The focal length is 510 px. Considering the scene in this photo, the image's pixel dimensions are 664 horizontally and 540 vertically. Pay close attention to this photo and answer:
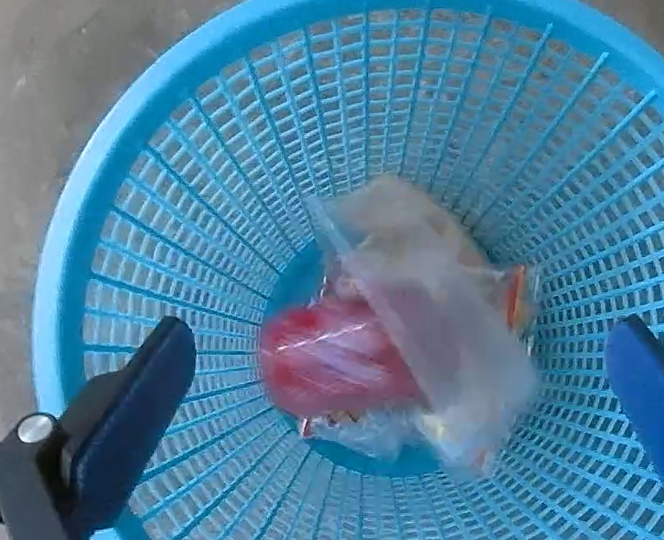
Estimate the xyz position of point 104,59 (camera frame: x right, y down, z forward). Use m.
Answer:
(-0.215, -0.182, 0.404)

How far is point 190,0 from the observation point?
40.9 cm

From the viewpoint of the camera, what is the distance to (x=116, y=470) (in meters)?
0.08

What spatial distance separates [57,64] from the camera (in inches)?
15.94

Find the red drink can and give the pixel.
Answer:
(333, 365)

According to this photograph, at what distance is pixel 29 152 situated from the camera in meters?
0.39

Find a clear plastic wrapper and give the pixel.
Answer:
(436, 282)

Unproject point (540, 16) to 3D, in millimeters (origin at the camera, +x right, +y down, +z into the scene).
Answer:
(78, -95, 163)

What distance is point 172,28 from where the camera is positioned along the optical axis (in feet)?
1.33

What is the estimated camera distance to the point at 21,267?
37.6 centimetres

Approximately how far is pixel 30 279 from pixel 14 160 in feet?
0.36

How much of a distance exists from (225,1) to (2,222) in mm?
285

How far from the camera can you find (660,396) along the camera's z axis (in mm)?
80

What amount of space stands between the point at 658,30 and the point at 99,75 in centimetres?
53.4

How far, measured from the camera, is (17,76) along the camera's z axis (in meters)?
0.40
